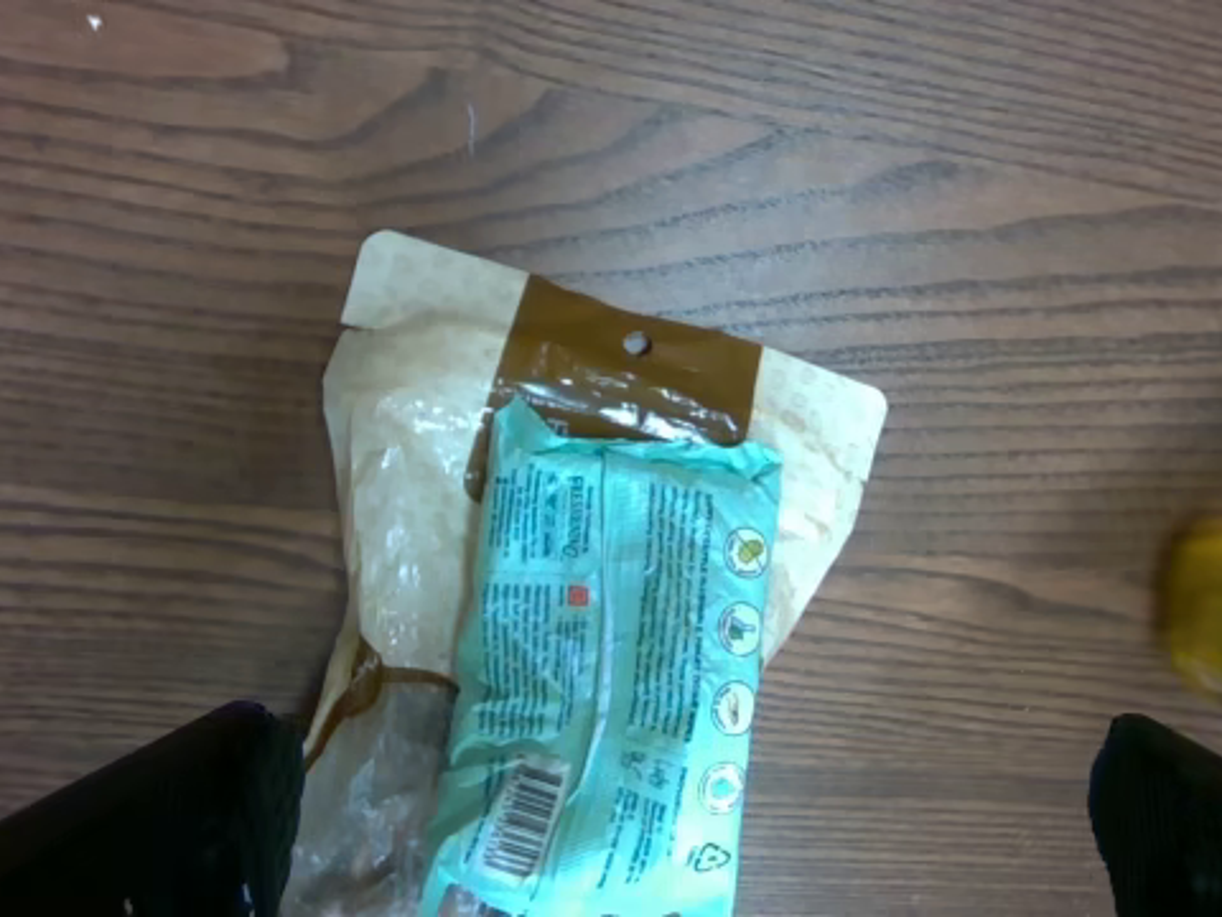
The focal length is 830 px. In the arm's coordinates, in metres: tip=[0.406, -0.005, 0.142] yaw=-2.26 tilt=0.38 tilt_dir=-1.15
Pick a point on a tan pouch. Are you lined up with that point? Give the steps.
Tan pouch: at (632, 383)
Where the gripper would land: (602, 546)
Gap right in the image ≈ 0.010 m
Gap up in the image ≈ 0.038 m
Image right, in the arm's axes = (cos(yaw), sin(yaw)) = (cos(-2.26), sin(-2.26)) = (-0.636, -0.772)
Image up, in the arm's axes = (-sin(yaw), cos(yaw)) = (0.772, -0.636)
Move = gap right × image right + gap up × image up = 0.010 × (-0.636, -0.772) + 0.038 × (0.772, -0.636) = (0.023, -0.032) m
Target = tip + move = (0.406, -0.005) + (0.023, -0.032) = (0.429, -0.037) m
Length of the move = √(0.023² + (-0.032)²) = 0.039 m
Lined up (within 0.02 m)? 0.039 ≥ 0.02, so no
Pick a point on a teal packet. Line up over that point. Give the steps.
Teal packet: at (607, 661)
Where the gripper would land: (602, 546)
Gap right in the image ≈ 0.002 m
Gap up in the image ≈ -0.029 m
Image right, in the arm's axes = (cos(yaw), sin(yaw)) = (cos(-2.26), sin(-2.26)) = (-0.636, -0.772)
Image up, in the arm's axes = (-sin(yaw), cos(yaw)) = (0.772, -0.636)
Move = gap right × image right + gap up × image up = 0.002 × (-0.636, -0.772) + (-0.029) × (0.772, -0.636) = (-0.024, 0.017) m
Target = tip + move = (0.406, -0.005) + (-0.024, 0.017) = (0.382, 0.012) m
Length of the move = √((-0.024)² + 0.017²) = 0.029 m
Lined up before moving (within 0.02 m)? 0.029 ≥ 0.02, so no
